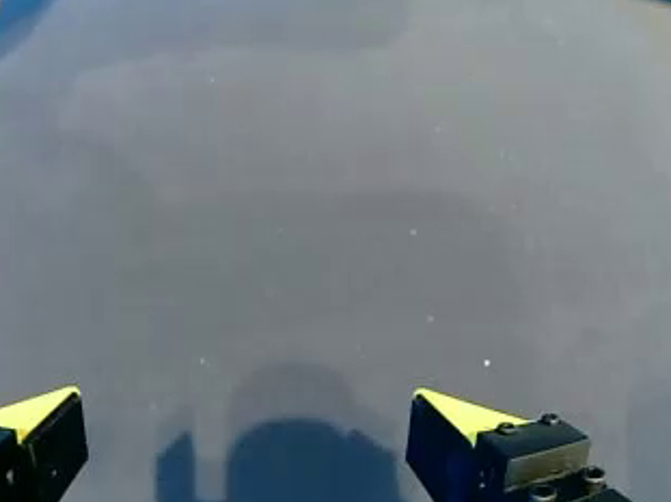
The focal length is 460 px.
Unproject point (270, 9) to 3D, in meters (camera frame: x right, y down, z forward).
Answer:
(-0.046, -0.196, 0.329)

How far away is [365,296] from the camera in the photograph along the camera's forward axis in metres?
0.256

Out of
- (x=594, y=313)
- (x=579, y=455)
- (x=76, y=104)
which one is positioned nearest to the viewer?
(x=579, y=455)

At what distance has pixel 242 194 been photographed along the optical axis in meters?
0.271

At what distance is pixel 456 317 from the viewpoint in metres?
0.256

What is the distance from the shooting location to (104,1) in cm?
33.0

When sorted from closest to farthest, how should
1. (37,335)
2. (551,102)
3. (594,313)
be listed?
(37,335) < (594,313) < (551,102)

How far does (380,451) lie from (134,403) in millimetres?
138

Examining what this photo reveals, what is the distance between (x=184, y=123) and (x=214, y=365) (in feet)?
0.532

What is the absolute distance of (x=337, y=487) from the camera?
0.220 metres

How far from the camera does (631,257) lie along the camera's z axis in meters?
0.277

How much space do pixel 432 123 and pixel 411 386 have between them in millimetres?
171

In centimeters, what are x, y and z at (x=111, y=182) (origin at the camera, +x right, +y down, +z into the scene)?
(-14.6, -4.5, 26.9)

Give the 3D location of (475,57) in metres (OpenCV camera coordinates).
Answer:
(0.116, -0.149, 0.324)

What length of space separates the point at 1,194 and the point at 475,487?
0.334 metres

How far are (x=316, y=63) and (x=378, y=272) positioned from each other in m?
0.160

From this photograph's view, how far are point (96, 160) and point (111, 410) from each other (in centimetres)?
16.7

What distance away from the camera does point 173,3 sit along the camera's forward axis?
1.080 ft

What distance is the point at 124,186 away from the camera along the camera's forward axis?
10.56 inches

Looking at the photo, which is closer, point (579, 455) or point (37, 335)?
point (579, 455)

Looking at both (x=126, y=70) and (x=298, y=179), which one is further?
(x=126, y=70)

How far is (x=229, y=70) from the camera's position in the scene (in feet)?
0.999
